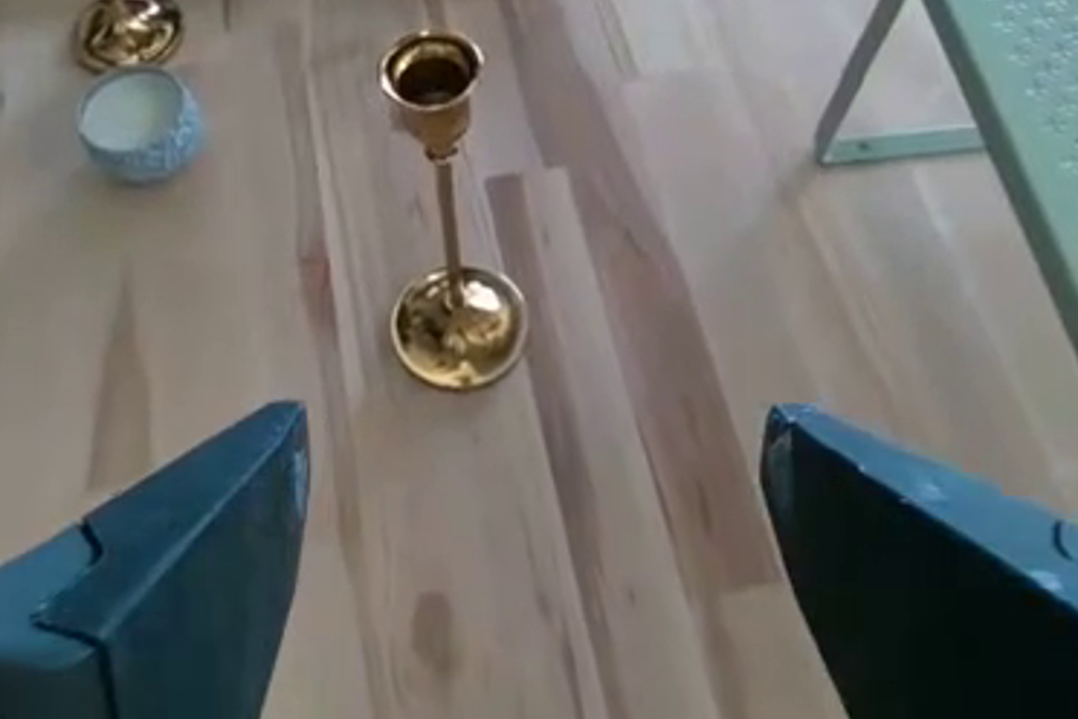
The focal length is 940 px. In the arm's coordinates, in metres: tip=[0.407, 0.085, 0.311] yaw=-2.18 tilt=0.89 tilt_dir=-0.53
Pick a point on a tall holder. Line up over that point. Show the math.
Tall holder: at (456, 323)
Spot straight below the gripper: (565, 716)
Offset right in the picture ≈ -0.044 m
Offset up in the picture ≈ 0.173 m
Picture right, in the arm's axes = (cos(yaw), sin(yaw)) = (cos(-2.18), sin(-2.18)) = (-0.572, -0.820)
Picture up, in the arm's axes = (-sin(yaw), cos(yaw)) = (0.820, -0.572)
Move = offset right × picture right + offset up × picture up = -0.044 × (-0.572, -0.820) + 0.173 × (0.820, -0.572) = (0.167, -0.063) m
New position = tip + move = (0.407, 0.085) + (0.167, -0.063) = (0.574, 0.022) m
Length of the move = √(0.167² + (-0.063)²) = 0.178 m
Lined up before the move (within 0.02 m)? 0.178 ≥ 0.02, so no
